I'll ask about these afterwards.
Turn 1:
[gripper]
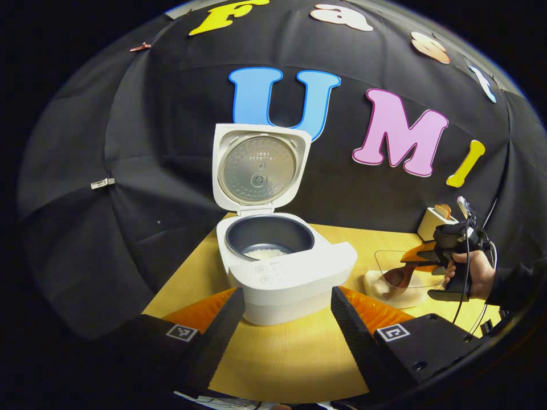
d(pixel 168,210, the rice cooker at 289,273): 64.6 cm.
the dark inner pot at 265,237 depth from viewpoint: 50.7 cm.
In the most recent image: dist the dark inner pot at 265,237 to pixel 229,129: 33.1 cm.
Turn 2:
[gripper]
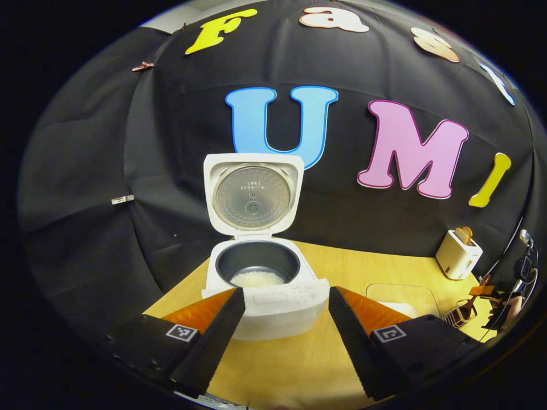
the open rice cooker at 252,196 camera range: 46.0 cm.
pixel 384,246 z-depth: 61.1 cm.
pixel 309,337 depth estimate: 31.2 cm.
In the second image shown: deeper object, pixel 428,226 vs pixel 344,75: Pixel 428,226.
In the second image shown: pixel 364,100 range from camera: 37.2 cm.
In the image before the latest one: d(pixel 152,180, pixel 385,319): 78.0 cm.
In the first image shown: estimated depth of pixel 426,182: 53.7 cm.
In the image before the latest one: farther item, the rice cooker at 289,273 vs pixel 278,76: Pixel 278,76.
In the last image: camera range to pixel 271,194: 46.7 cm.
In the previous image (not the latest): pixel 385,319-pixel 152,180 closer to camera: Pixel 385,319.
